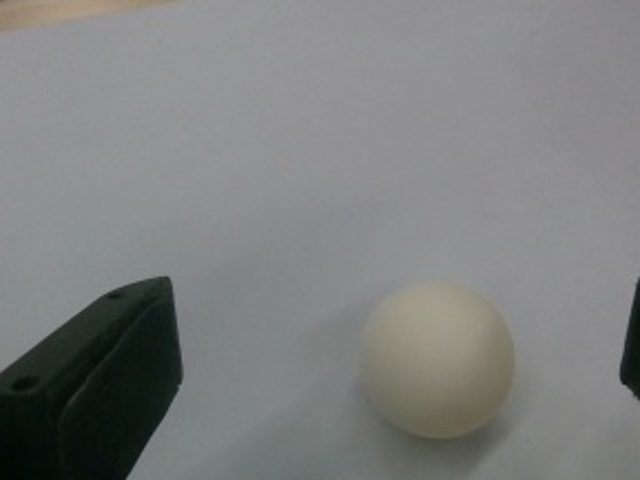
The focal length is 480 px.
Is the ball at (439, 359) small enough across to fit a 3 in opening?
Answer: yep
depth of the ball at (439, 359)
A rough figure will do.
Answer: ~11 cm
